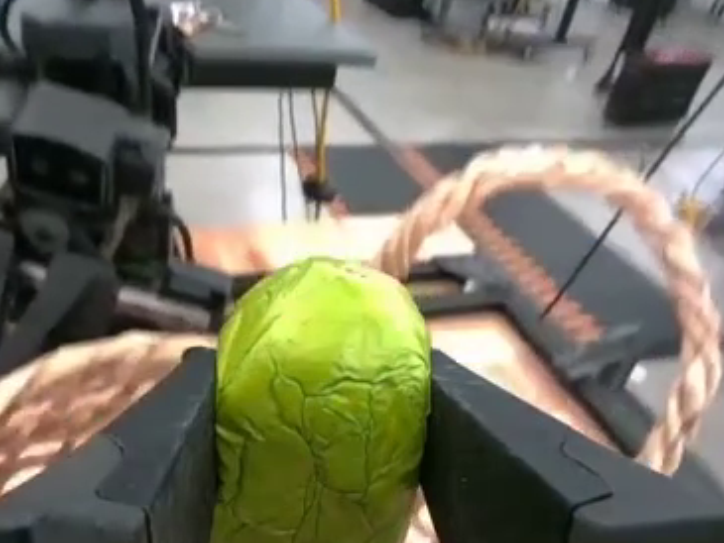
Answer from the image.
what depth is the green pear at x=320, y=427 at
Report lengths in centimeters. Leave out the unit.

9.6

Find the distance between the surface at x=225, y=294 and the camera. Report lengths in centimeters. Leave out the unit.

30.9

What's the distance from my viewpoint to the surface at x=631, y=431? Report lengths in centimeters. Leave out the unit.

54.2

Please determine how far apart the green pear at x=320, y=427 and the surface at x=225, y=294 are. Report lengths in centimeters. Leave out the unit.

22.2

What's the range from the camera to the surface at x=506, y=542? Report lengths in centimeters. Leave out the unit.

7.7

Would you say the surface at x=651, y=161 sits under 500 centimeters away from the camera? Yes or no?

yes

